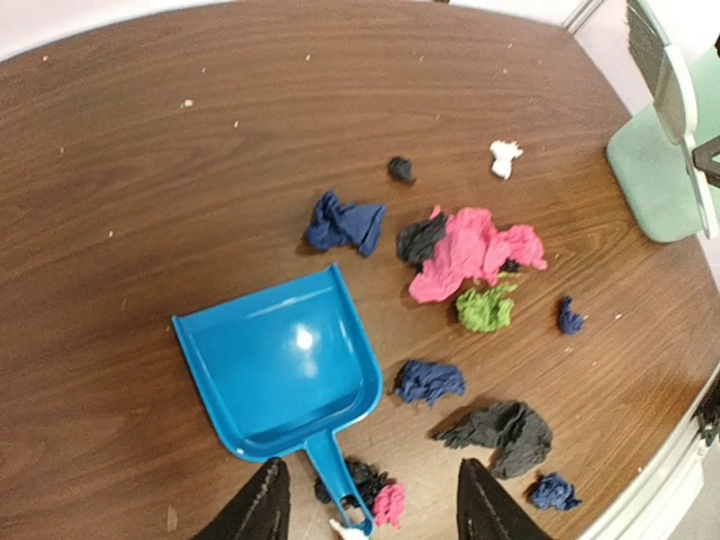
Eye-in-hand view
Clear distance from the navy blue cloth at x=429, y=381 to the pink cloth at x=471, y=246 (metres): 0.04 meters
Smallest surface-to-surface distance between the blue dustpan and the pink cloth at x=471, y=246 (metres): 0.05 meters
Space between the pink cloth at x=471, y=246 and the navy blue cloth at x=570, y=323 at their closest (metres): 0.04 meters
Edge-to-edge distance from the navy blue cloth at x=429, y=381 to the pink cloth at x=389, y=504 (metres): 0.06 meters
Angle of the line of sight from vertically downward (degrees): 25 degrees
